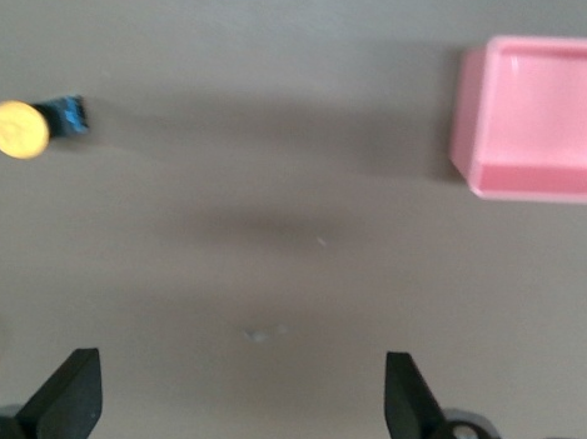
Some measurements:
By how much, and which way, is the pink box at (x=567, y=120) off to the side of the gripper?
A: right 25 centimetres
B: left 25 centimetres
A
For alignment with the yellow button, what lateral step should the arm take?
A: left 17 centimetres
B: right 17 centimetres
A
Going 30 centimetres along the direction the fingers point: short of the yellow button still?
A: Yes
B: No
B
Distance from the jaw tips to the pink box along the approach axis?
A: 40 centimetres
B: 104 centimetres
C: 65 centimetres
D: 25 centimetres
D
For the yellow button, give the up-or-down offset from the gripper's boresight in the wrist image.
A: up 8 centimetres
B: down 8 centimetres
A
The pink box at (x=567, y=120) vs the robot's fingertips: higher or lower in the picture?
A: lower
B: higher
B
